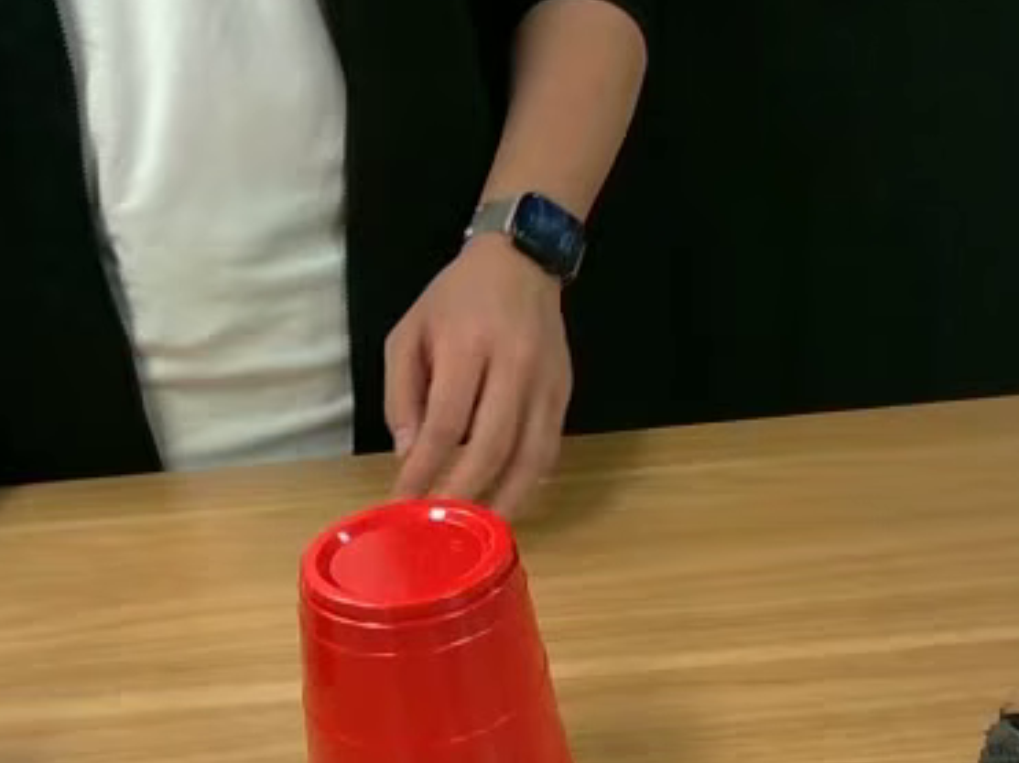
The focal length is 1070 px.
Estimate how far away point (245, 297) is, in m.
0.66
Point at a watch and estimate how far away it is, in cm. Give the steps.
Location: (542, 229)
Edges: (484, 206), (583, 253)
Span in pixels = sqrt((583 - 484)^2 + (253 - 206)^2) = 110 px
Physical span ≈ 5.7 cm
Distance = focal length * physical span / span in pixels = 1070 * 5.7 / 110 = 55.4 cm
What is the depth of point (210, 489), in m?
0.64
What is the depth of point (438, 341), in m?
0.52
